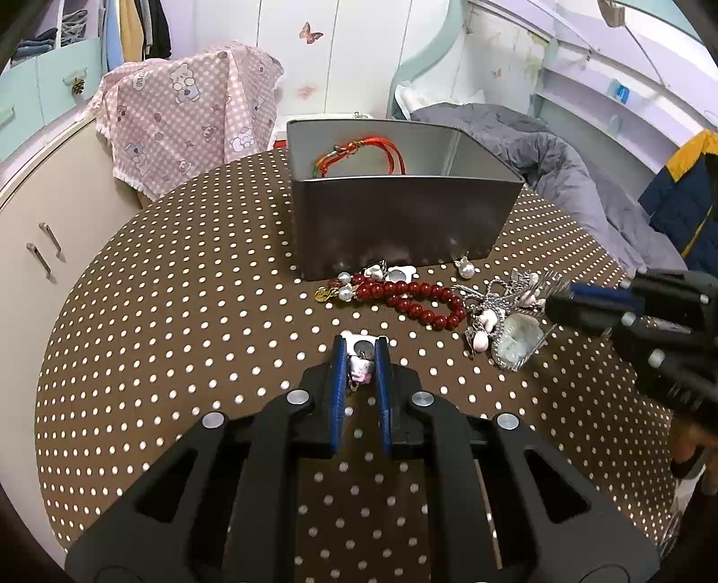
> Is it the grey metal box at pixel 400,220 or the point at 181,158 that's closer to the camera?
The grey metal box at pixel 400,220.
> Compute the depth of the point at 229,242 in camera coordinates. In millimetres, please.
Somewhere near 179 millimetres.
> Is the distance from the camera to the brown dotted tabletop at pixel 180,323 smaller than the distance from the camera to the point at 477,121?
yes
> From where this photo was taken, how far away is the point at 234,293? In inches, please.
Close to 6.0 inches.
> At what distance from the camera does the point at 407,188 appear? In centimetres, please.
Somewhere near 13.6 centimetres.
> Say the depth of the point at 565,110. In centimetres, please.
About 125.6 centimetres from the camera.
